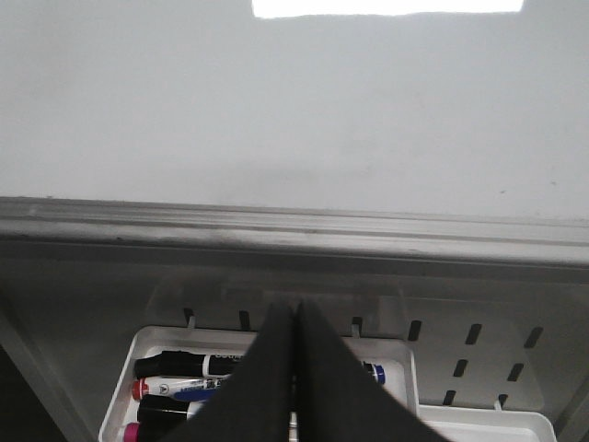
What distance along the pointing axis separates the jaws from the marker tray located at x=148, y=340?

Around 0.183 meters.

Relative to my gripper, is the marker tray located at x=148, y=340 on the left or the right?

Left.

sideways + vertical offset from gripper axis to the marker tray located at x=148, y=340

Left: 0.108 meters, down: 0.136 meters.

